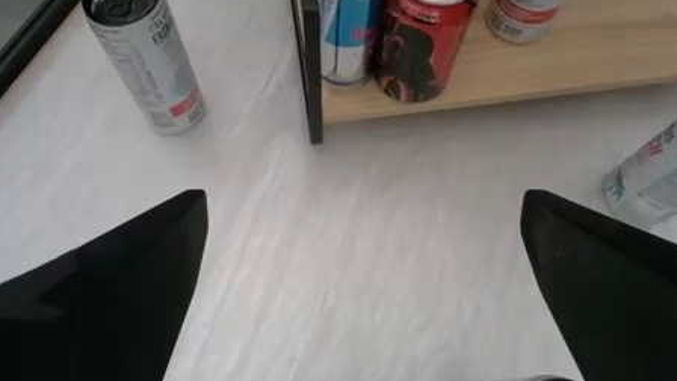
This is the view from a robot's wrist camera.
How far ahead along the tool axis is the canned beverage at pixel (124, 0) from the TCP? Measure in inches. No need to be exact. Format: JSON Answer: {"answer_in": 10}
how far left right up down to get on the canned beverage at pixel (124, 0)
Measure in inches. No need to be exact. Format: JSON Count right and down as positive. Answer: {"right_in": -6, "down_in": -1}
